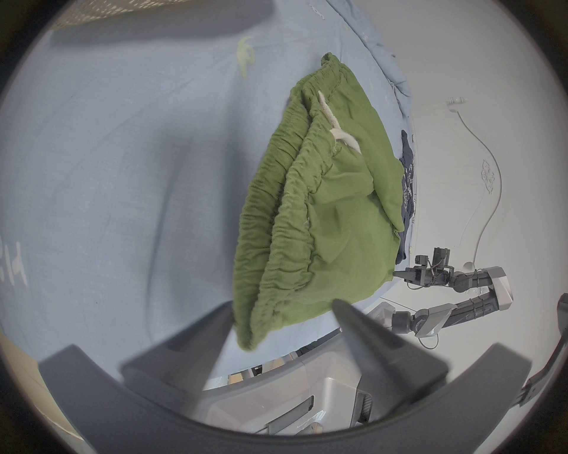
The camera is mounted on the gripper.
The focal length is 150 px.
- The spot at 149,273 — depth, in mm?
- 69 millimeters
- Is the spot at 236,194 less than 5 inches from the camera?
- Yes
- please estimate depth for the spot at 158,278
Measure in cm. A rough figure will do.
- 7 centimeters
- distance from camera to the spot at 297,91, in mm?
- 128 millimeters
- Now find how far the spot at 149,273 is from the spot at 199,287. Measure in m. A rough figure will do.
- 0.03 meters
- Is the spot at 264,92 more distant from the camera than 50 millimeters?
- Yes
